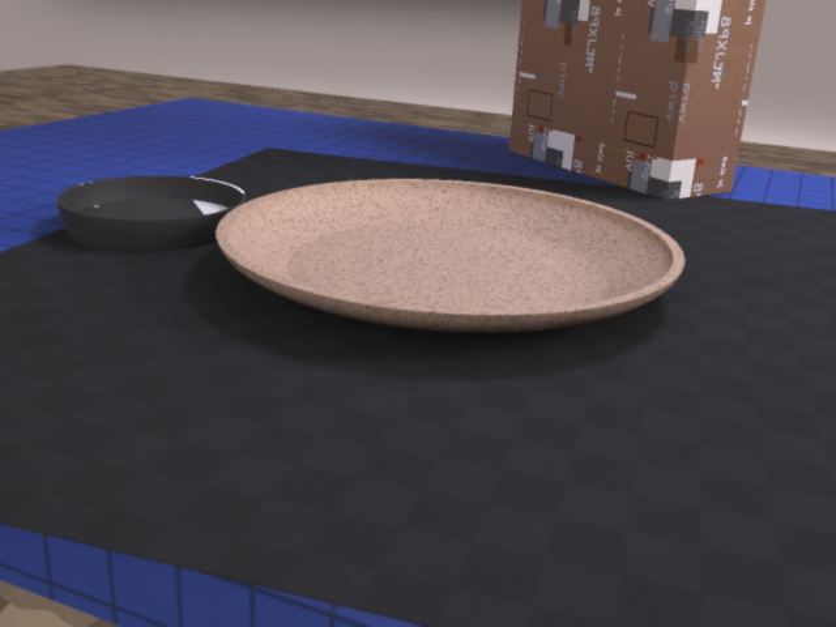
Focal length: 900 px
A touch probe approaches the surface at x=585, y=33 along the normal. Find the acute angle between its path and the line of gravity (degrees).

90

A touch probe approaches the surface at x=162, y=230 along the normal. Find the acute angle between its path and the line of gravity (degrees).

81

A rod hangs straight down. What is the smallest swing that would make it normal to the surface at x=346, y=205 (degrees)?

30

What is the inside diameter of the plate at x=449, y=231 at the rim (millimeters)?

182

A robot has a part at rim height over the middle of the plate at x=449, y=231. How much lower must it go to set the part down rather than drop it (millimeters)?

16

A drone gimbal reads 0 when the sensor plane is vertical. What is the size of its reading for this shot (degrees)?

21

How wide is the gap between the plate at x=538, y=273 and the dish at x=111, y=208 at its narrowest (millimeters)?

10

